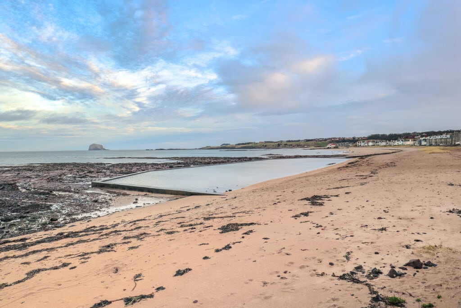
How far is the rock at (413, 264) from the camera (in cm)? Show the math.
Opposite edges: (403, 265), (423, 265)
Physical size ~ 29.7 cm
Size in pixels = 423 - 403 = 20 px
Focal length ~ 240 px
Distance = focal length * physical size / size in pixels = 240 * 29.7 / 20 = 356.4 cm
